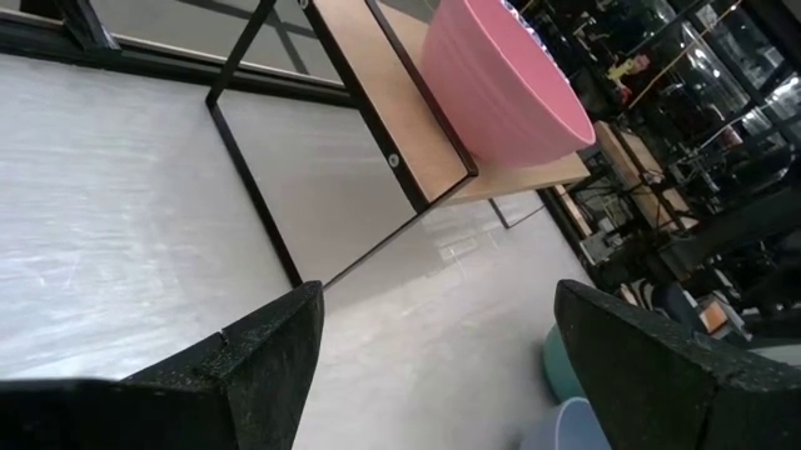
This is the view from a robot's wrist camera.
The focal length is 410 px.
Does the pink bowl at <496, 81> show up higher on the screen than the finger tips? Yes.
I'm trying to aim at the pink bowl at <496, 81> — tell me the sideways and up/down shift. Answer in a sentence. The end effector points straight at the pink bowl at <496, 81> after shifting 42 mm to the right and 56 mm up.
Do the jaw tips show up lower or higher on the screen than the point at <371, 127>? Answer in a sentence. In the image, the jaw tips appear lower than the point at <371, 127>.
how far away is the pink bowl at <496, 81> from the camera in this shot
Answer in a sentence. In this image, the depth of the pink bowl at <496, 81> is roughly 230 mm.
